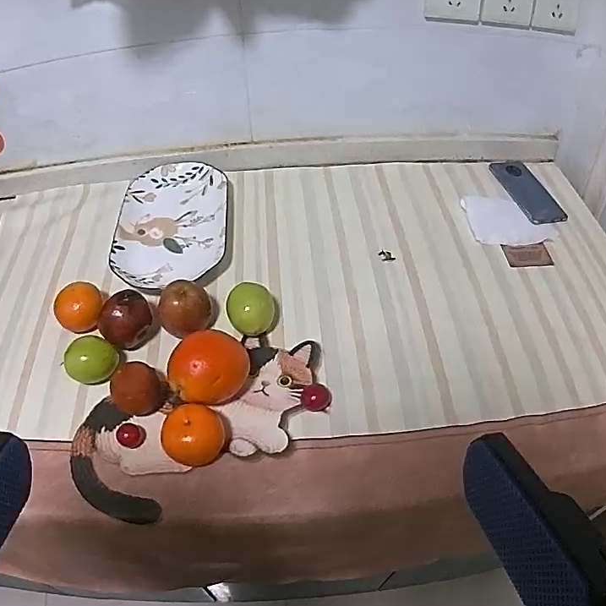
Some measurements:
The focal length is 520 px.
For the phone at (534, 199) to end up at the large orange at (210, 367), does it shift right or left?
left
Is the large orange at (210, 367) too wide to fit between gripper fingers that open to 10 cm? Reply YES or NO.
NO
To get to the large orange at (210, 367), does the phone at (534, 199) need to travel up or down in the frame?
down
